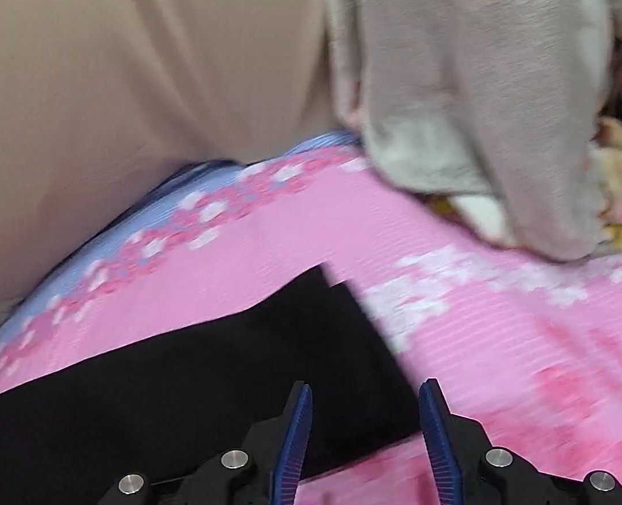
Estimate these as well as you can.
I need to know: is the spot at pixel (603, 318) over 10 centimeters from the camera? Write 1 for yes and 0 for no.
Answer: 1
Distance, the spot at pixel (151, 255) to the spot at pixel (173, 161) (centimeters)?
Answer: 16.6 centimeters
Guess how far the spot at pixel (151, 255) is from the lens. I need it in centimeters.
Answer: 43.9 centimeters
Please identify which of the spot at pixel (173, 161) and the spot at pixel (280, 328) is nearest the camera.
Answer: The spot at pixel (280, 328)
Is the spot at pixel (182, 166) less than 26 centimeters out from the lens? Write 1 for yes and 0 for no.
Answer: 0
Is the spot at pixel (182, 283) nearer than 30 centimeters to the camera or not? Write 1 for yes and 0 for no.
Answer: 0
